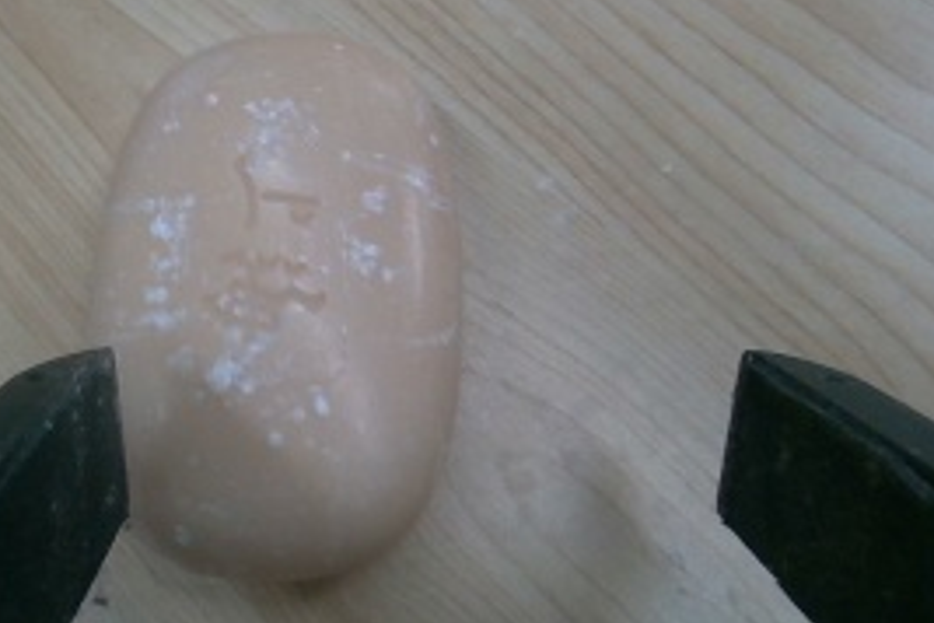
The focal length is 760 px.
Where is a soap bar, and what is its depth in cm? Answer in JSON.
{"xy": [278, 292], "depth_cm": 10.8}
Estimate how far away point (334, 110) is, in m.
0.118
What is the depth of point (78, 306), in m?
0.138
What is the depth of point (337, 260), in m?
0.109
